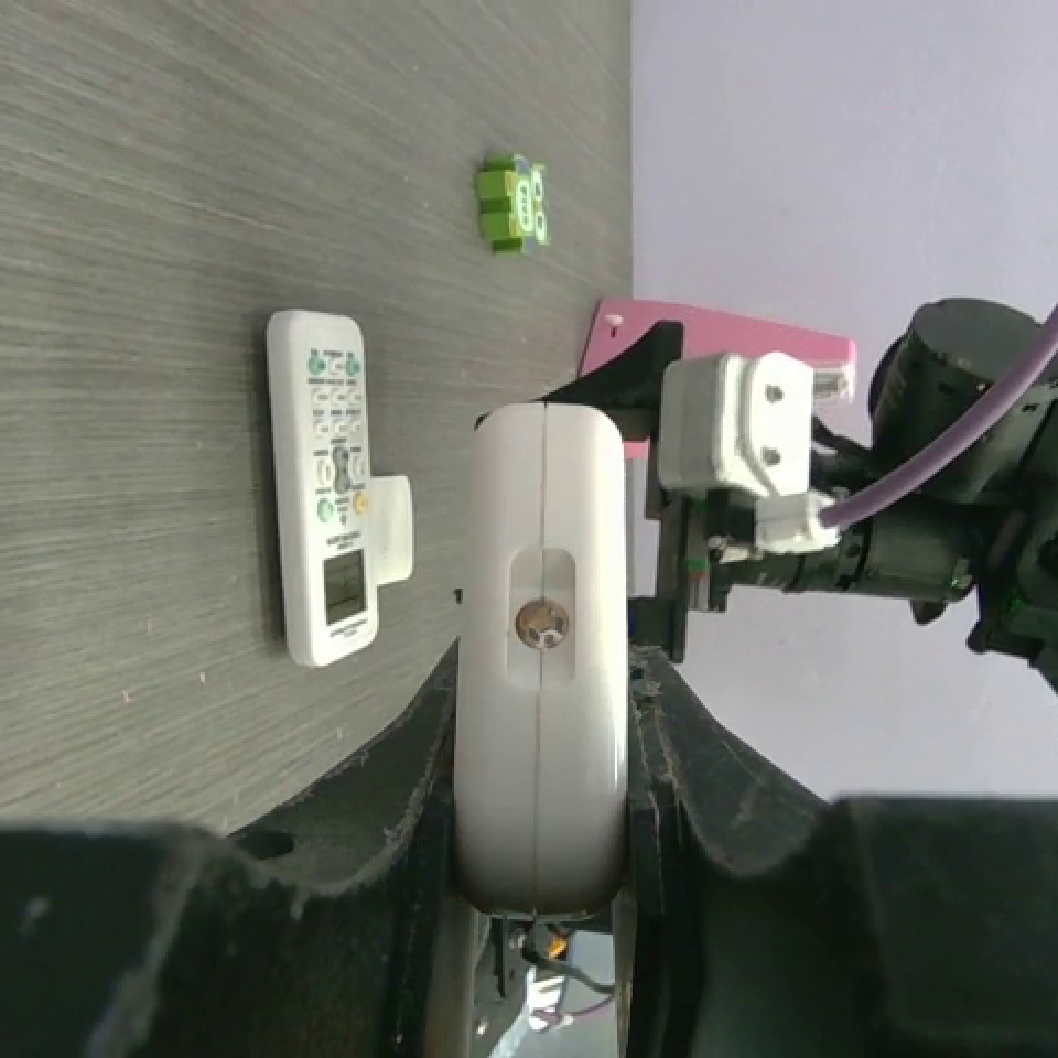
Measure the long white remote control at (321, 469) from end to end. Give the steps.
True size ≈ 13.0 cm
Endpoints: (313, 312), (331, 662)
Size in the image = √((331 - 313)² + (662 - 312)²) = 350 px
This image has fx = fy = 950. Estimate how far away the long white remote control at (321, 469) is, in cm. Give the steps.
Depth = focal length · true size / size in the image = 950 · 13.0 / 350 = 35.3 cm
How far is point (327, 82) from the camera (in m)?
0.39
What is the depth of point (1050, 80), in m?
0.79
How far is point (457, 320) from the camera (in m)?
0.52
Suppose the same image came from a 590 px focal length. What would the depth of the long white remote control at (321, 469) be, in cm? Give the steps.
Depth = focal length · true size / size in the image = 590 · 13.0 / 350 = 21.9 cm
